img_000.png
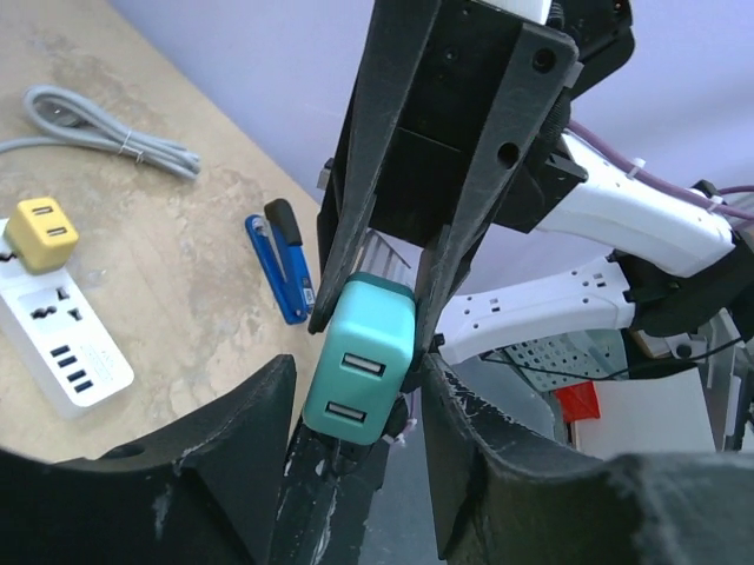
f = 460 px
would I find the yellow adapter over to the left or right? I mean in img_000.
Left
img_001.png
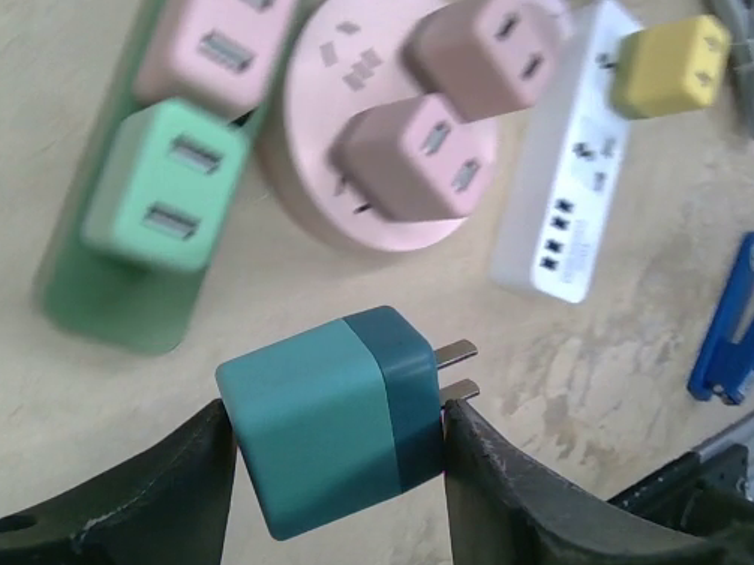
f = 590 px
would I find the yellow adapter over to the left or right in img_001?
Right
